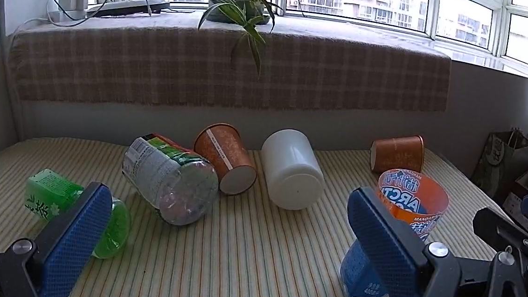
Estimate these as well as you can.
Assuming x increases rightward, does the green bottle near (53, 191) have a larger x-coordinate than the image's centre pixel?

no

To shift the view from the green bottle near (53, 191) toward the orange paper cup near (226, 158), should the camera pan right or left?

right

